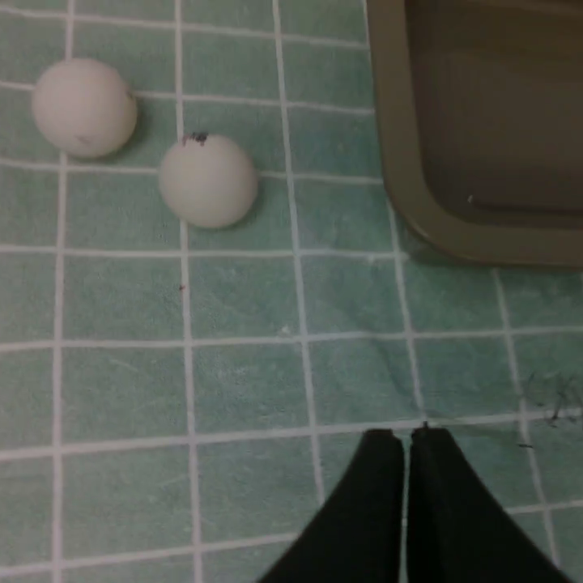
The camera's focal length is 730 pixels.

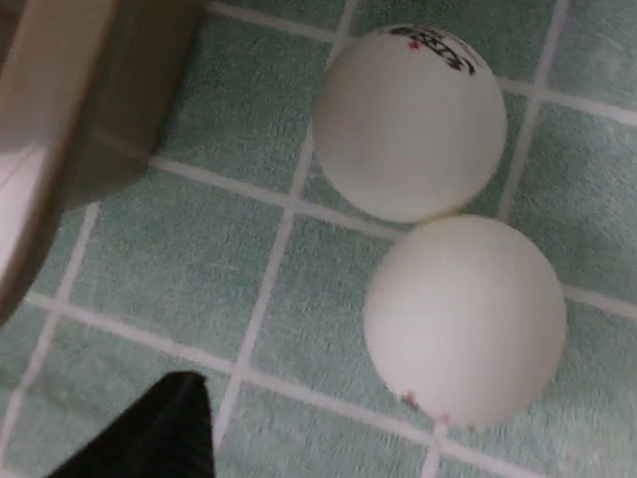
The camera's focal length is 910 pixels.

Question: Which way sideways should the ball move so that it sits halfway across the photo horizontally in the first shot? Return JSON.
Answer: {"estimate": "right"}

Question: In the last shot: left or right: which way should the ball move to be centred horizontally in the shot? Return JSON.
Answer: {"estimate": "left"}

